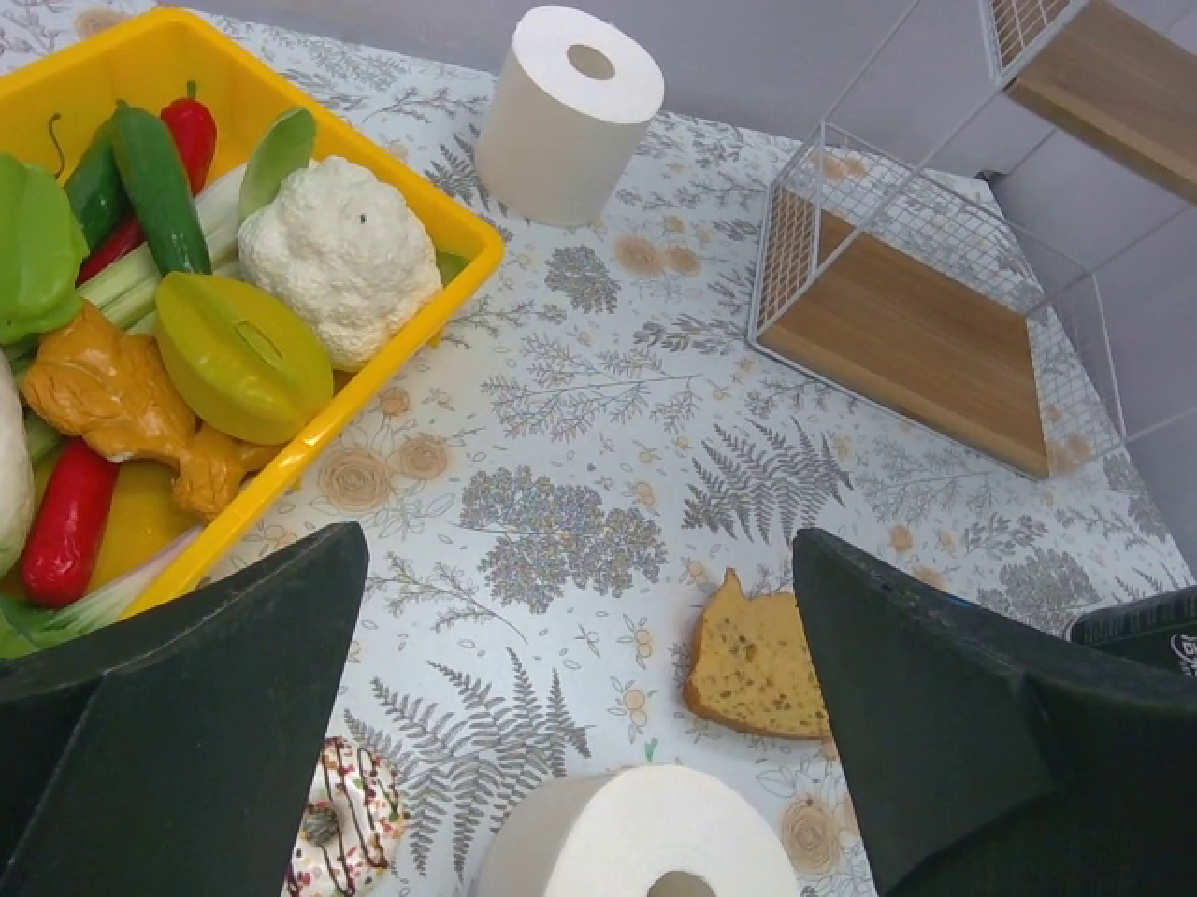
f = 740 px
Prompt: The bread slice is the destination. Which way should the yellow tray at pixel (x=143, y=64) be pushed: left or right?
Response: Right.

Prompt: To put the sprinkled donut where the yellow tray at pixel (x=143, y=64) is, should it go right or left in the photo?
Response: Left.

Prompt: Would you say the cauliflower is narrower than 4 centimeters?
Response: No.

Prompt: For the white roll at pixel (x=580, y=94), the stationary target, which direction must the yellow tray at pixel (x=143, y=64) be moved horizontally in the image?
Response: Right.

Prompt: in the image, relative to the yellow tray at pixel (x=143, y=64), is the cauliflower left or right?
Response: Right.

